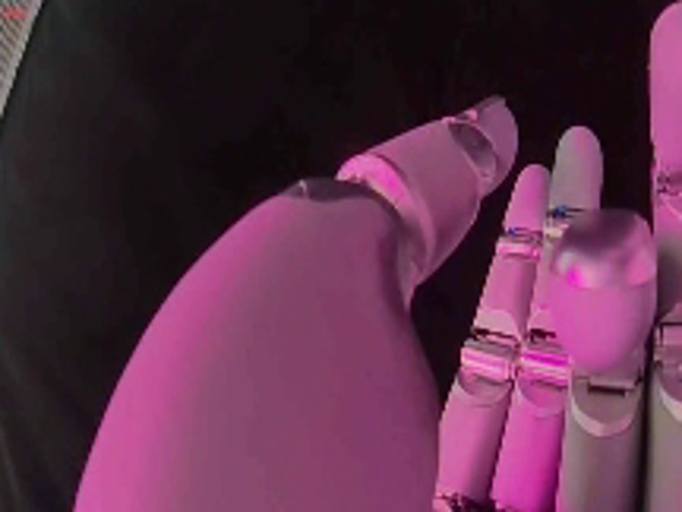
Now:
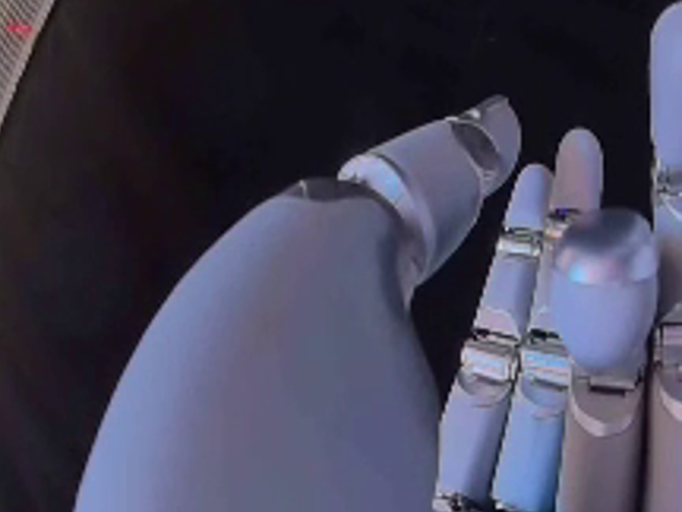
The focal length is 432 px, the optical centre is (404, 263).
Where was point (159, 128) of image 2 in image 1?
[161, 96]
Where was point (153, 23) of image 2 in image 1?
out of view
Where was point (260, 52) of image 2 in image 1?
[259, 12]
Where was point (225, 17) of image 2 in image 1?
out of view
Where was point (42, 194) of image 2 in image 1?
[48, 176]
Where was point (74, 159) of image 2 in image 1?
[78, 138]
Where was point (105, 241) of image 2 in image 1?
[113, 214]
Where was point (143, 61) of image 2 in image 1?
[142, 34]
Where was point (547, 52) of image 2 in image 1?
out of view
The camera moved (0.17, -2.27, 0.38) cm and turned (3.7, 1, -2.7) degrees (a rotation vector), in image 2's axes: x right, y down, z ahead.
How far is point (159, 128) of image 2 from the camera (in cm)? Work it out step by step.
Match in image 1: (161, 96)
Lens distortion: too large to triangulate
Estimated depth ≈ 73.1 cm
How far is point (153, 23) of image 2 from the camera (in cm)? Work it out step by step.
Match in image 1: out of view, so can't triangulate
Estimated depth ≈ 78.5 cm
